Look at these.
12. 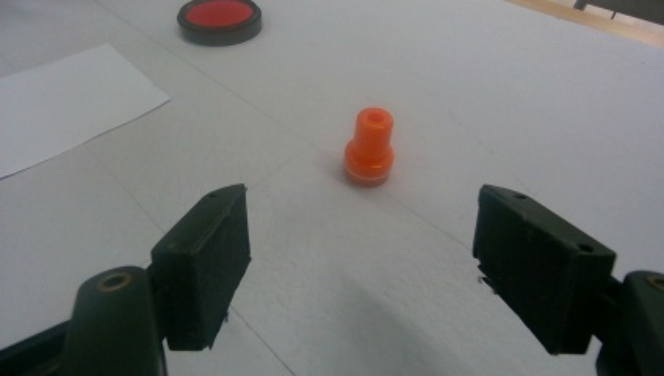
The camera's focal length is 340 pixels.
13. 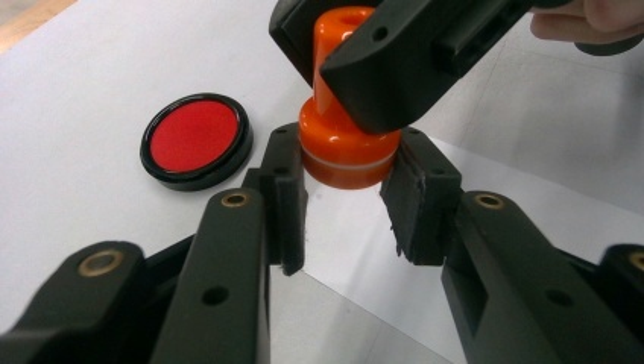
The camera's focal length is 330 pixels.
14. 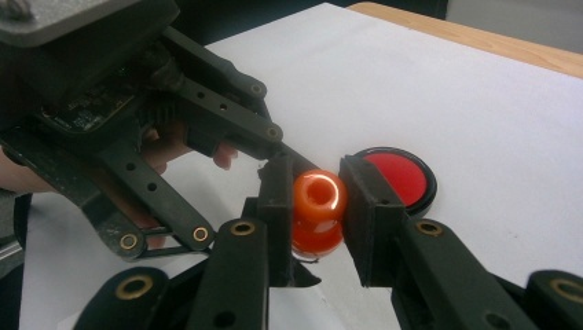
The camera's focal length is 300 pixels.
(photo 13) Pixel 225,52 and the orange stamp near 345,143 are 22 cm apart.
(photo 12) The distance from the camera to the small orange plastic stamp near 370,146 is 17 cm.
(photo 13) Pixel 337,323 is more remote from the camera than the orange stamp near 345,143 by 7 cm.
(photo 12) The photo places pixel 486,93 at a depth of 24 cm.
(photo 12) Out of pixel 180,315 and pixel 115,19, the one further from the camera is pixel 115,19.
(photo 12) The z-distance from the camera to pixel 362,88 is 24 cm.
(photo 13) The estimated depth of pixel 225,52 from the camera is 26 cm.
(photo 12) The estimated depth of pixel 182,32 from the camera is 28 cm.
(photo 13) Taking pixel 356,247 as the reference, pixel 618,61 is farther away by 4 cm.
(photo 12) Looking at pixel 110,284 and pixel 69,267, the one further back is pixel 69,267.
